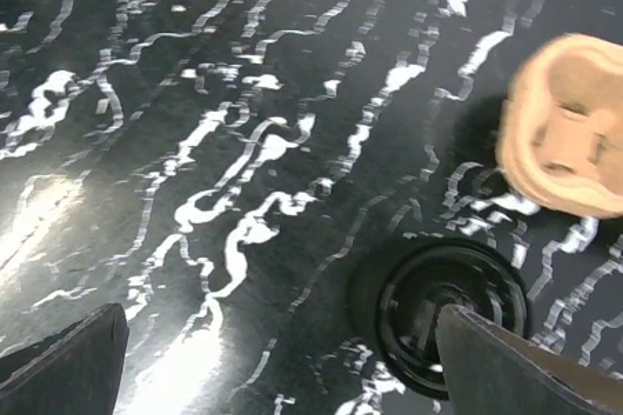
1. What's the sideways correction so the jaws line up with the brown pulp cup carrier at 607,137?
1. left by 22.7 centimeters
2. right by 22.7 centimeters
2
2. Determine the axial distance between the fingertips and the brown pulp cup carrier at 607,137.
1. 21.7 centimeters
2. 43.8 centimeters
1
